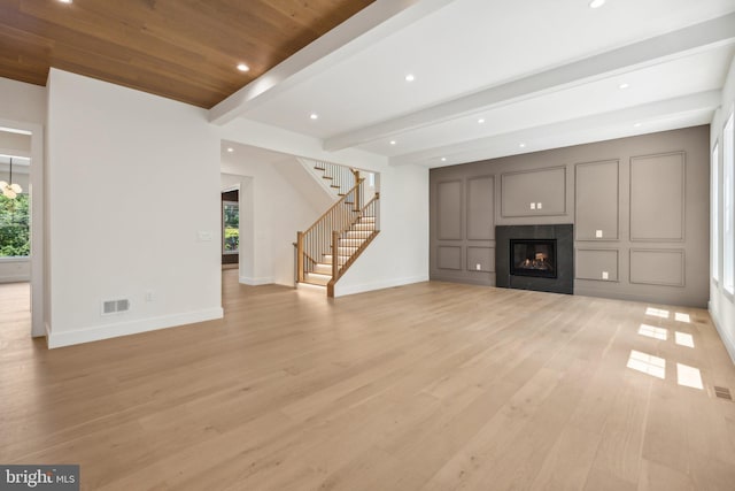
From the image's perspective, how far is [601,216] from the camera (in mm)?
6078

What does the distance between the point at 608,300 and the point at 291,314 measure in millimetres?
5425

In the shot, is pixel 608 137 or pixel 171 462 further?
pixel 608 137

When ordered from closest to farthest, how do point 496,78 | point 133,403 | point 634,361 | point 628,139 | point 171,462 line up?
1. point 171,462
2. point 133,403
3. point 634,361
4. point 496,78
5. point 628,139

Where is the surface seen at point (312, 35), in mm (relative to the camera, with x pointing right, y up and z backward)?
(-464, 1786, -2838)

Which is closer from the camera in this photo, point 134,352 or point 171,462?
point 171,462

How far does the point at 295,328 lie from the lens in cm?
419

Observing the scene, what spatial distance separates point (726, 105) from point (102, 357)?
6.87 m

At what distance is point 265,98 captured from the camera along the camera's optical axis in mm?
3605

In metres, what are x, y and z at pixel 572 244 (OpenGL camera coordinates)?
(3.92, 0.02, -6.38)

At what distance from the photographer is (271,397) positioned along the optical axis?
2.36 m

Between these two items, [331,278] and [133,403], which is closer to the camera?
[133,403]

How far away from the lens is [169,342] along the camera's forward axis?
362 cm

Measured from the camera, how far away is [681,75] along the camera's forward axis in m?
3.62

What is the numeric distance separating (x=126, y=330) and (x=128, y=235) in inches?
43.7

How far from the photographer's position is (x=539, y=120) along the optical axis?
502cm

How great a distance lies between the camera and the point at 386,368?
2.88 m

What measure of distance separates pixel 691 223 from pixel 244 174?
27.6ft

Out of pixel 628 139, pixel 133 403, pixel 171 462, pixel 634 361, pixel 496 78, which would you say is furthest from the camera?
pixel 628 139

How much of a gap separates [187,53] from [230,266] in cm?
977

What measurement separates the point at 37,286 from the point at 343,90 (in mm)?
4292

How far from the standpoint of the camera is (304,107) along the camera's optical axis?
4.46 metres

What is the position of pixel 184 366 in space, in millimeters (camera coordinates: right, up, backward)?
(-1620, -1066, -2953)
